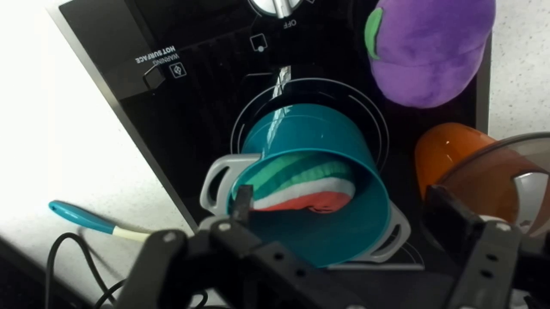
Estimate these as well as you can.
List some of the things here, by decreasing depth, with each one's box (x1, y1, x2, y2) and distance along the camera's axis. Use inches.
1. teal spatula: [49, 200, 150, 242], 13.5 in
2. black stove: [51, 0, 490, 273], 10.0 in
3. orange pot: [415, 123, 496, 199], 9.2 in
4. striped plush toy: [232, 151, 355, 213], 7.9 in
5. purple eggplant plush: [364, 0, 495, 108], 6.8 in

